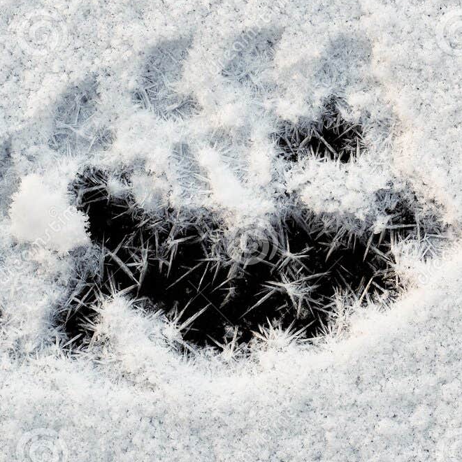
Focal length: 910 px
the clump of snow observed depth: 258 millimeters
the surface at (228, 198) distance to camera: 256 millimeters
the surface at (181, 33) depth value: 260 millimeters
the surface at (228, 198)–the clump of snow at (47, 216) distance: 52 millimeters
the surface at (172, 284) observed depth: 262 millimeters
